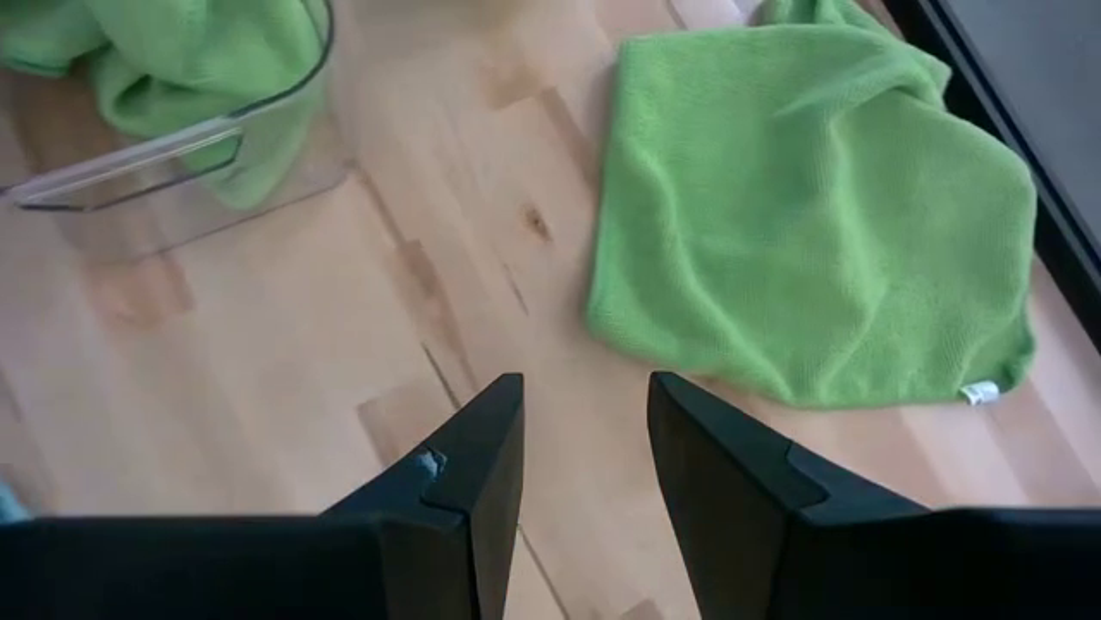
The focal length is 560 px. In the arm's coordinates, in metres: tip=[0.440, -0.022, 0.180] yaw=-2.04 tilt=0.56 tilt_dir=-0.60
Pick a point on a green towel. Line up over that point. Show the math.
Green towel: pixel (819, 212)
Going straight down, the gripper lands at: (540, 413)
Error right in the image ≈ 0.143 m
Error up in the image ≈ 0.102 m
Image right, in the arm's axes = (cos(yaw), sin(yaw)) = (cos(-2.04), sin(-2.04)) = (-0.452, -0.892)
Image up, in the arm's axes = (-sin(yaw), cos(yaw)) = (0.892, -0.452)
Move = error right * image right + error up * image up = 0.143 * (-0.452, -0.892) + 0.102 * (0.892, -0.452) = (0.026, -0.174) m
Goal = tip + move = (0.440, -0.022) + (0.026, -0.174) = (0.466, -0.196) m
Length of the move = sqrt(0.026^2 + (-0.174)^2) = 0.176 m
Lined up before moving (within 0.02 m)? 0.176 >= 0.02, so no
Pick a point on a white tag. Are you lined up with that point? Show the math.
White tag: pixel (981, 393)
Going straight down, the gripper lands at: (540, 413)
Error right in the image ≈ 0.255 m
Error up in the image ≈ 0.010 m
Image right, in the arm's axes = (cos(yaw), sin(yaw)) = (cos(-2.04), sin(-2.04)) = (-0.452, -0.892)
Image up, in the arm's axes = (-sin(yaw), cos(yaw)) = (0.892, -0.452)
Move = error right * image right + error up * image up = 0.255 * (-0.452, -0.892) + 0.010 * (0.892, -0.452) = (-0.106, -0.232) m
Goal = tip + move = (0.440, -0.022) + (-0.106, -0.232) = (0.334, -0.254) m
Length of the move = sqrt((-0.106)^2 + (-0.232)^2) = 0.255 m
Lined up (within 0.02 m)? 0.255 >= 0.02, so no
